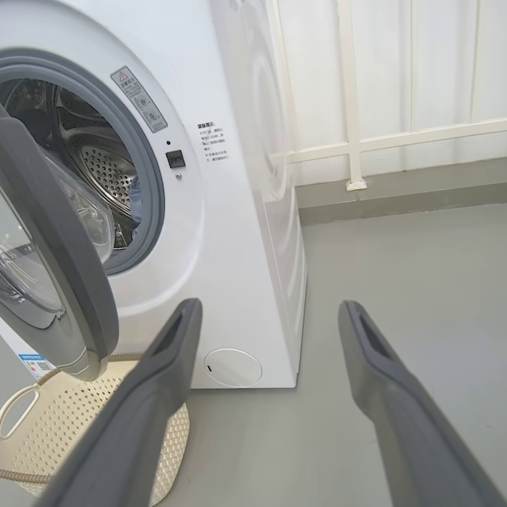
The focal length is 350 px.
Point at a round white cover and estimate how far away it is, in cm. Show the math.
Position in the image: (232, 366)
Edge pixels: (205, 358), (260, 377)
Span in pixels = sqrt((260 - 205)^2 + (377 - 358)^2) = 58 px
Real span ≈ 10.3 cm
Distance = focal length * real span / span in pixels = 350 * 10.3 / 58 = 62.2 cm
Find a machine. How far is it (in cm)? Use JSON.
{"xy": [246, 140], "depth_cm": 43.6}
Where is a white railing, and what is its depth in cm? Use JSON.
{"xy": [443, 127], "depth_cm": 112.7}
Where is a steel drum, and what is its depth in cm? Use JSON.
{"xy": [105, 168], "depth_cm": 79.9}
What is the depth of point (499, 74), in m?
1.032
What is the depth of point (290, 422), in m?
0.580
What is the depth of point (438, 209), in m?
1.175
